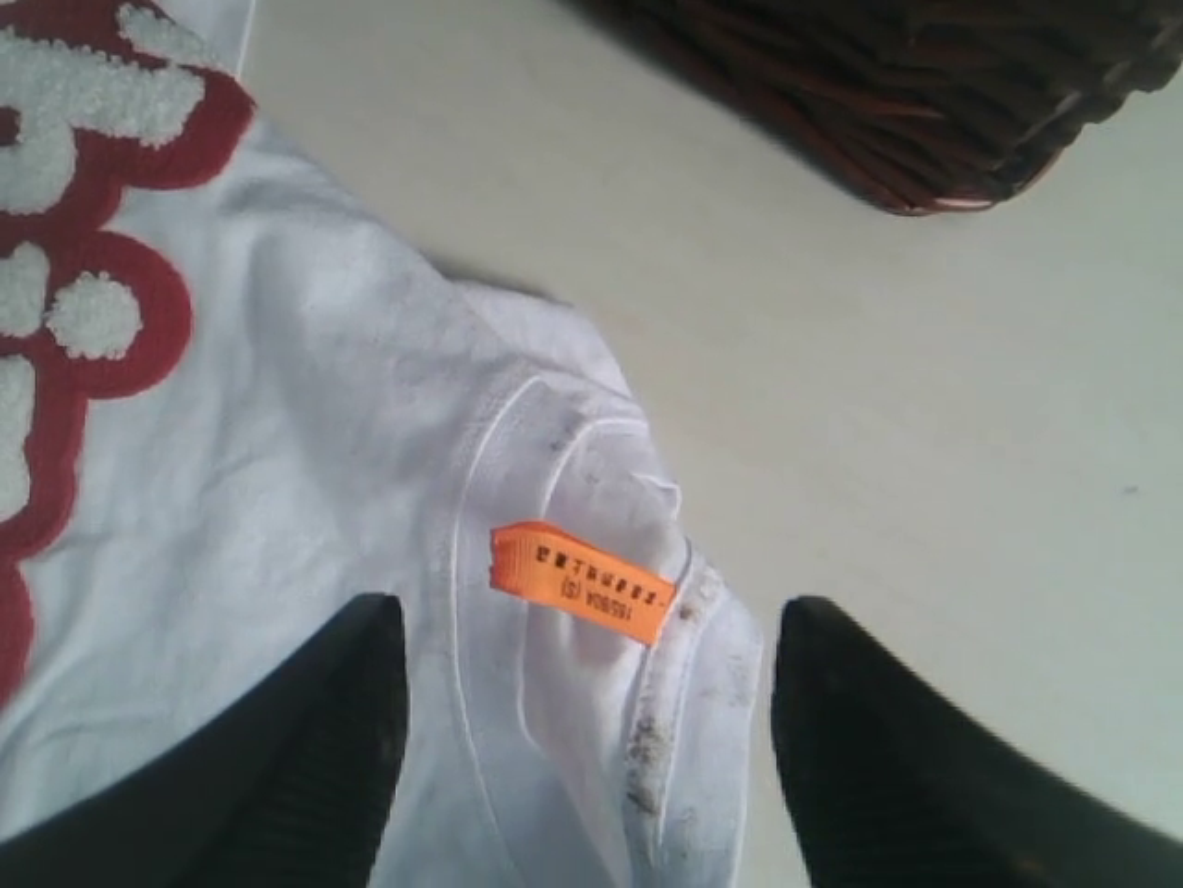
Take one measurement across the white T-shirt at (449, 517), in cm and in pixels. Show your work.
Actual span ≈ 16.2 cm
Edge pixels: (77, 470), (693, 549)
Apparent span = sqrt((693 - 77)^2 + (549 - 470)^2) = 621 px
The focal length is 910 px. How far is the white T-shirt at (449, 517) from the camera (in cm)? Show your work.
Distance from the camera = focal length * actual span / apparent span = 910 * 16.2 / 621 = 23.7 cm
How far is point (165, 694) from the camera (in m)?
0.23
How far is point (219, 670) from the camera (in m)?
0.23
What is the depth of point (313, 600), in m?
0.24
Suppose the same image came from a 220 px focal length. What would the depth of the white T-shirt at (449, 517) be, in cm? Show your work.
Distance from the camera = focal length * actual span / apparent span = 220 * 16.2 / 621 = 5.7 cm
